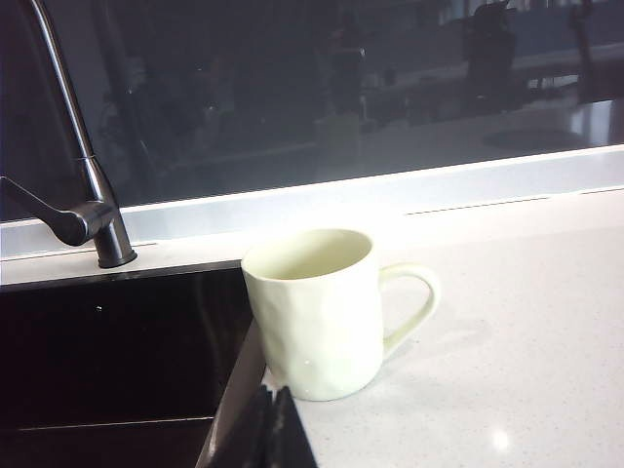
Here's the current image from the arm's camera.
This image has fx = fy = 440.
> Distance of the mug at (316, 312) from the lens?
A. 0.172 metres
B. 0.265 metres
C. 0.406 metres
B. 0.265 metres
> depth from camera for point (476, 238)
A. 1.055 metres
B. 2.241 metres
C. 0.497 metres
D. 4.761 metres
C. 0.497 metres
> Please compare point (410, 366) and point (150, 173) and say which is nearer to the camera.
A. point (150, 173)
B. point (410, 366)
B. point (410, 366)
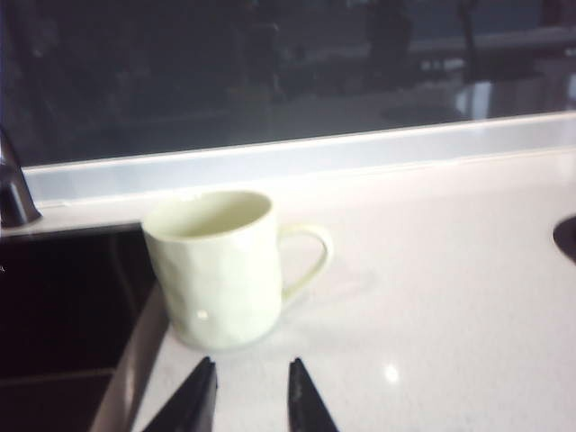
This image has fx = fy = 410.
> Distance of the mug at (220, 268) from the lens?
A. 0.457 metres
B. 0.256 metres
B. 0.256 metres
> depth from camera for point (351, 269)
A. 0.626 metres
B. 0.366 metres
B. 0.366 metres
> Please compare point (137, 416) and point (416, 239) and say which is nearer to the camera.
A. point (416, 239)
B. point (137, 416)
B. point (137, 416)
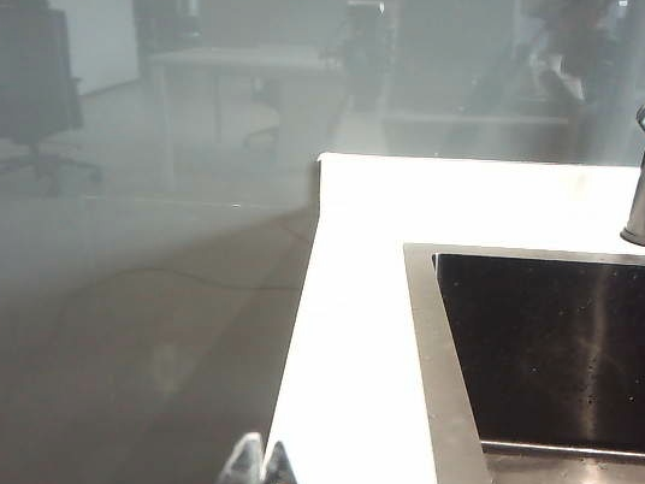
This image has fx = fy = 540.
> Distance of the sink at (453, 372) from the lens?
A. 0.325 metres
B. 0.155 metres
A. 0.325 metres
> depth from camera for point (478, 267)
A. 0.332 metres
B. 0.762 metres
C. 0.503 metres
C. 0.503 metres
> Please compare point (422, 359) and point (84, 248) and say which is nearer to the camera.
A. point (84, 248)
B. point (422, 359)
B. point (422, 359)
